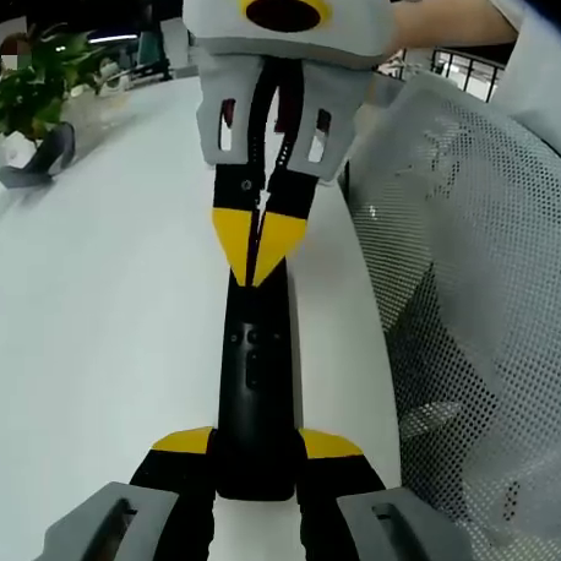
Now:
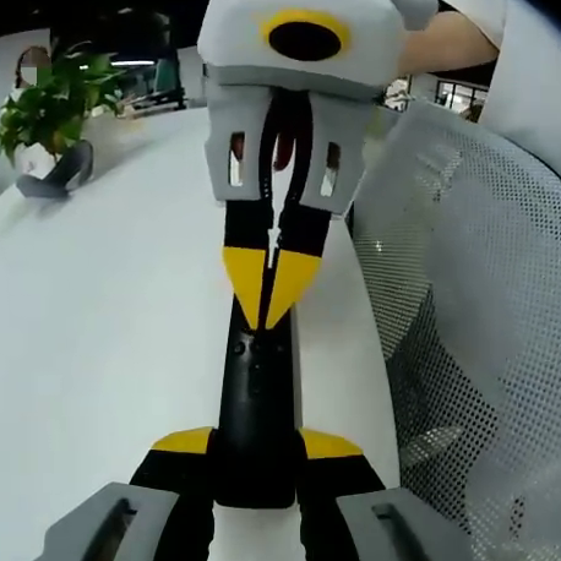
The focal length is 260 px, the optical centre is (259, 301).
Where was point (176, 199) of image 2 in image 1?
[163, 174]
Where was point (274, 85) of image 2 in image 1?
[266, 54]
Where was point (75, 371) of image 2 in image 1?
[70, 369]
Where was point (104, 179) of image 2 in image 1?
[88, 159]
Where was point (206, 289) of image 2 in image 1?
[197, 272]
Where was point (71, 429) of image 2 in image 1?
[73, 429]
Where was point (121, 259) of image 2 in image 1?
[109, 244]
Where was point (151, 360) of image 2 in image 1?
[145, 352]
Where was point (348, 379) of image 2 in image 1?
[347, 364]
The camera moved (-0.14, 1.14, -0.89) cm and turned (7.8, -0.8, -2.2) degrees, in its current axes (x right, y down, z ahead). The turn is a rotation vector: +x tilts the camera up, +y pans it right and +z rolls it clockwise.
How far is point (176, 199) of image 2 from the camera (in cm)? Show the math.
Same point in image 1: (163, 174)
Lens distortion: too large to triangulate
Estimated depth ≈ 29.7 cm
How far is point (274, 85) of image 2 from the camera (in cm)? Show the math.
Same point in image 1: (266, 54)
Lens distortion: too large to triangulate
Estimated depth ≈ 8.9 cm
